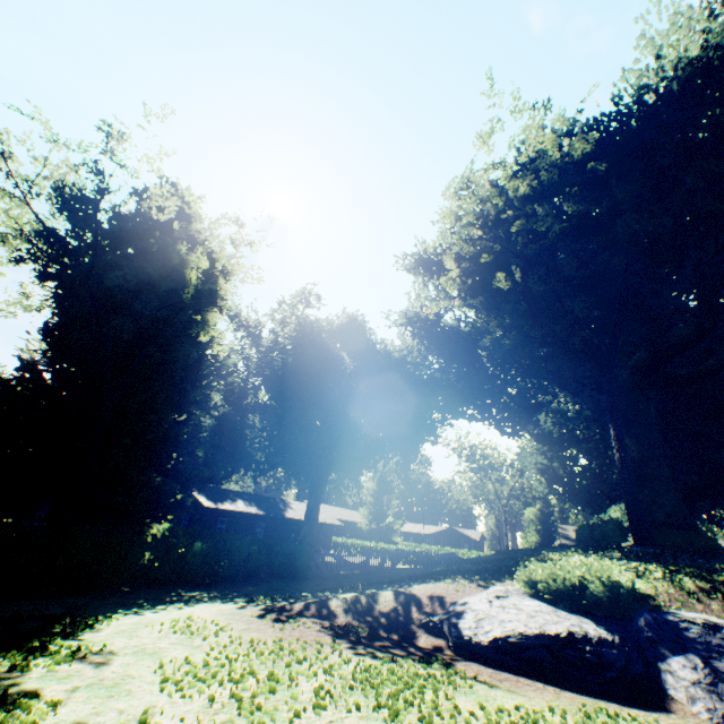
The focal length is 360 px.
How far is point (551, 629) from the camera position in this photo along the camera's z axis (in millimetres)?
7895

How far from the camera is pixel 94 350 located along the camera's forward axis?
1945cm

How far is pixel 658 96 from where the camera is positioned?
15.8m

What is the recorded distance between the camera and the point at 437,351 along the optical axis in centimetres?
3547

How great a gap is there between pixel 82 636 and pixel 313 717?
5.23 metres

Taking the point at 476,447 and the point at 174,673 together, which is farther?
the point at 476,447

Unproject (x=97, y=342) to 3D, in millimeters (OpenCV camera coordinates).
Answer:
(-14560, -1091, 19953)

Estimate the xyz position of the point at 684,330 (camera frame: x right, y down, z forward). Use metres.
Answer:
(19.42, -1.87, 21.77)

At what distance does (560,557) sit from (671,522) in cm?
1199

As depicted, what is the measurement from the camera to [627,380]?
2411cm

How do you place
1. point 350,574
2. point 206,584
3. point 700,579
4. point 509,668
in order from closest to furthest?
point 509,668, point 700,579, point 206,584, point 350,574

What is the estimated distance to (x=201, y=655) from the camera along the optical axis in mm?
6367

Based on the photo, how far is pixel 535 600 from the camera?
932 cm

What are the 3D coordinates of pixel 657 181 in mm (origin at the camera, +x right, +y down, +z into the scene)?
(15488, -9447, 18953)

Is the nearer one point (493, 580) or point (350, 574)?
point (493, 580)

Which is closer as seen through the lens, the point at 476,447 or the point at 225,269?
the point at 225,269

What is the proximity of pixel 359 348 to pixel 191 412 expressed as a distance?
1792 centimetres

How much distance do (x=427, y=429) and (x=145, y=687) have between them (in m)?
31.6

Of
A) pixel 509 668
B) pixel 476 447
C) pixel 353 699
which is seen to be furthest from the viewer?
pixel 476 447

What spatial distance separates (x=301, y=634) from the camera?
831 centimetres

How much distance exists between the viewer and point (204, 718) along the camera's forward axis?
4.45 metres

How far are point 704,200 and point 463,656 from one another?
74.4 ft

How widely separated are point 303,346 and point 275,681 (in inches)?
1326
